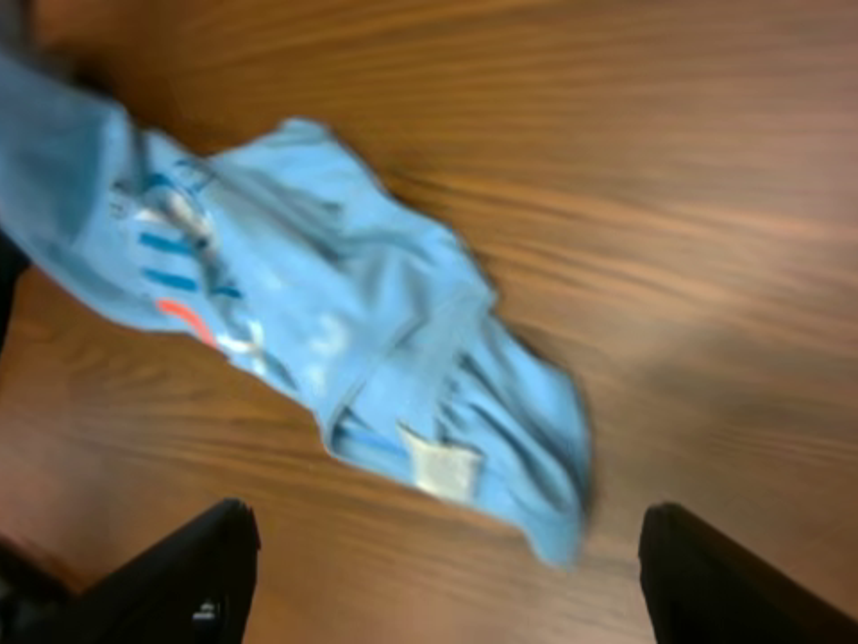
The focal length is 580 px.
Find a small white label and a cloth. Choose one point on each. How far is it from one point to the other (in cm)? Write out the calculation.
Small white label: at (445, 464), depth ≈ 30.1 cm
Cloth: at (251, 249), depth ≈ 32.3 cm
Gap in the image plane ≈ 15.7 cm
Depth gap = 32.3 - 30.1 = 2.2 cm
Total distance = √(gap in the image plane² + depth gap²) = √(15.7² + 2.2²) = 15.9 cm
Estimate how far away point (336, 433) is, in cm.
33.8
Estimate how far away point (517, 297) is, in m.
0.30
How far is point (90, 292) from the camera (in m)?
0.39
